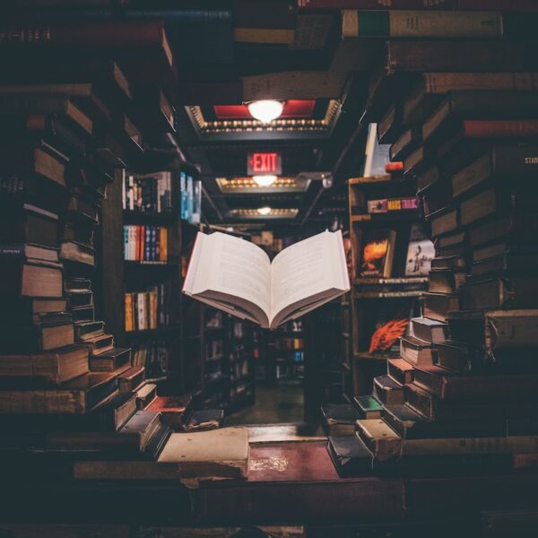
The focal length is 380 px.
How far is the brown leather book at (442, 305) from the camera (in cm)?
103.7
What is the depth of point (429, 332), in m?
1.043
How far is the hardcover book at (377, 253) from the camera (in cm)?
261.9
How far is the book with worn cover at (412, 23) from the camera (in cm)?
87.4
